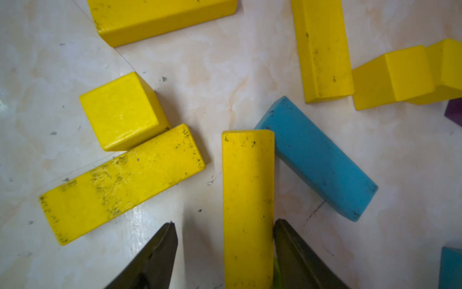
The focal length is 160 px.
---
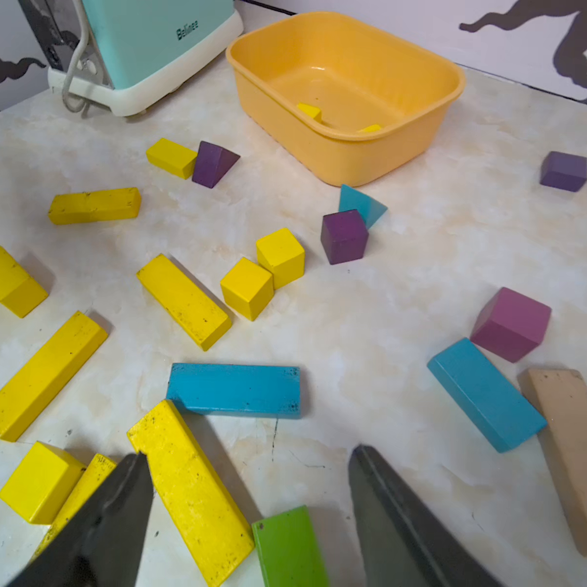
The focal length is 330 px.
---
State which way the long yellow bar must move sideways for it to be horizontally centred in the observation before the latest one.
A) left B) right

A)

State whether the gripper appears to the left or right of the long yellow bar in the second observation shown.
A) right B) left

A)

